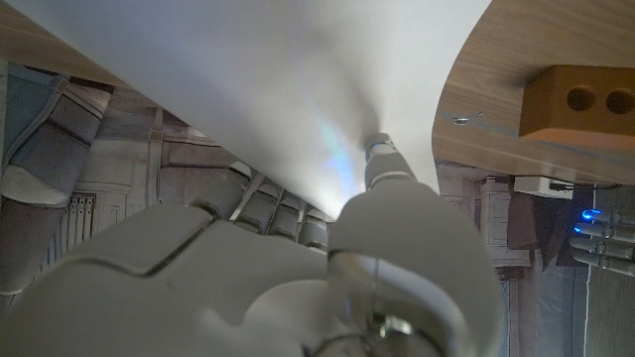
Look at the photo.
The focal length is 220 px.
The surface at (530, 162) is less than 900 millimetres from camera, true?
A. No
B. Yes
B
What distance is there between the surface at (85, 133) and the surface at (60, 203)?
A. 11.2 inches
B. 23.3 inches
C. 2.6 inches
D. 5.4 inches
D
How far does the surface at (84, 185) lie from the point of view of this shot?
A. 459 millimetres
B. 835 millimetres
A
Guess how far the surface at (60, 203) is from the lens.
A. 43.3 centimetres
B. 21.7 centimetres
A
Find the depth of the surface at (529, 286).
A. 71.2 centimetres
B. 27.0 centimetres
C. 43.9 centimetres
A
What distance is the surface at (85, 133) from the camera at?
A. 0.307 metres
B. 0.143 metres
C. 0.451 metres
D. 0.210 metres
C
